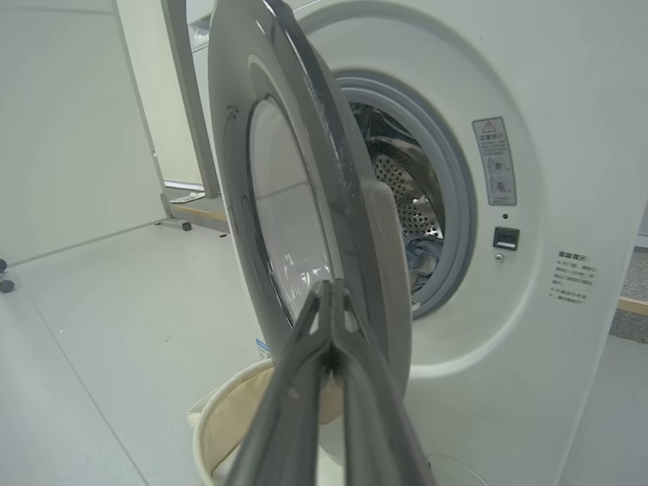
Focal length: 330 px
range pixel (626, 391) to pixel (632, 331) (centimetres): 17
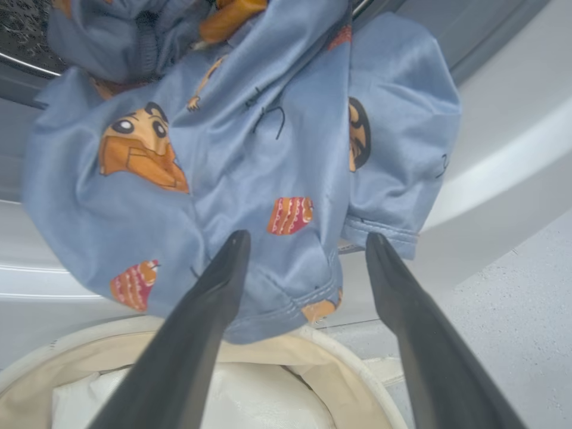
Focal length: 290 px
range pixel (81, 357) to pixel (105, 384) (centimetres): 4
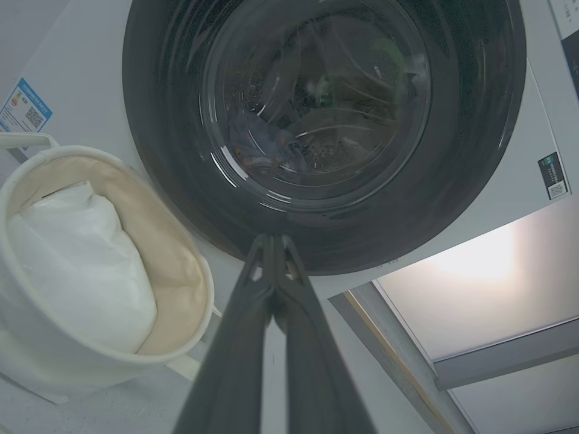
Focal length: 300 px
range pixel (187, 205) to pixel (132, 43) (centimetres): 21
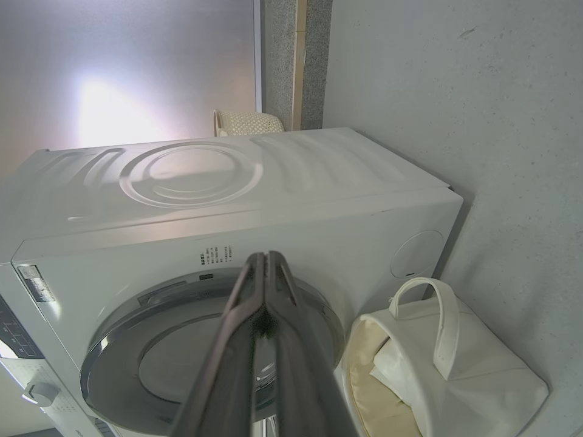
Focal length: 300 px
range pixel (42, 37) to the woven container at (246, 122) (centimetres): 72
